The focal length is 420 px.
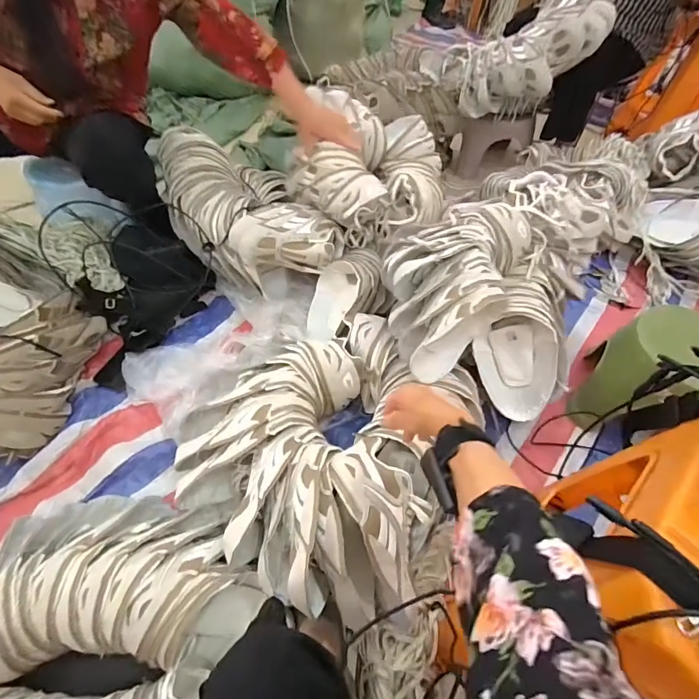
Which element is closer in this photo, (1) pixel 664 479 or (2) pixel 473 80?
(1) pixel 664 479

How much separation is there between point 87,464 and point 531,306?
3.022ft

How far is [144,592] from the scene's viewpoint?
0.57m

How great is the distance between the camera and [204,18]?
82.9cm

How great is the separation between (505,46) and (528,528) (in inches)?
50.91

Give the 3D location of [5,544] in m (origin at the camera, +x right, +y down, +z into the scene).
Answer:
(-0.520, 0.295, 0.630)

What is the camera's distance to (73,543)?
0.63 metres

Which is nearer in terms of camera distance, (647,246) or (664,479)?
(664,479)

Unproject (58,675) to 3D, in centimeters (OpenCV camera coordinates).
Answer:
(-40.1, 44.9, 57.4)

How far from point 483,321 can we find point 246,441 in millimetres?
530

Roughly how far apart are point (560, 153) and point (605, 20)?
316 mm

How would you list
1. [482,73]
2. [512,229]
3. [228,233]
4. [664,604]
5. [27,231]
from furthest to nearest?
1. [482,73]
2. [27,231]
3. [228,233]
4. [512,229]
5. [664,604]

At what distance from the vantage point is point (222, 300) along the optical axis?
1.04 meters

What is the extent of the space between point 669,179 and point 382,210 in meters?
0.91

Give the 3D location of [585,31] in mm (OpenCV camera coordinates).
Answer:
(595, -804, 1053)

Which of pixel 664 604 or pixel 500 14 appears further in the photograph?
pixel 500 14

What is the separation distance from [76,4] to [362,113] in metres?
0.59

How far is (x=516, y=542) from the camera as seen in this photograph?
0.907 feet

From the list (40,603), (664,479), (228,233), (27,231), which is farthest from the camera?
(27,231)

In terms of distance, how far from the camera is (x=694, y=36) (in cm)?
125.6

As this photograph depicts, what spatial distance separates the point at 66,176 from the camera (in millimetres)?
1080

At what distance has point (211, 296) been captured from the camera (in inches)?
41.58

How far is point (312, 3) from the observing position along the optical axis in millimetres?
1577
